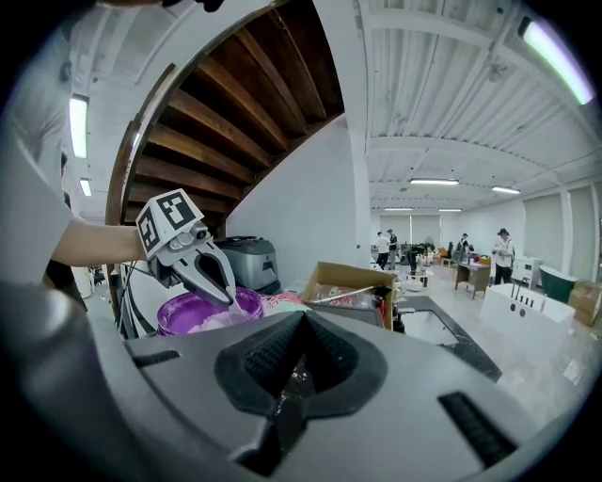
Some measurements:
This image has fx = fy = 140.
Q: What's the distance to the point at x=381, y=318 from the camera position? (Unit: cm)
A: Roughly 39.8 cm.
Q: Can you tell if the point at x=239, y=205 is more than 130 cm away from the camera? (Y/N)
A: Y
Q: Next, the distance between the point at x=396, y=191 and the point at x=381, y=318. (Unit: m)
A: 4.133 m
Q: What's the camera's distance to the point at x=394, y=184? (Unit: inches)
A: That's 128.8 in.
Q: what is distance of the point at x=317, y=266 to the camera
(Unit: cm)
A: Close to 98.8 cm.
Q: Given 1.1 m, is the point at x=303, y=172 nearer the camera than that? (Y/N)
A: N
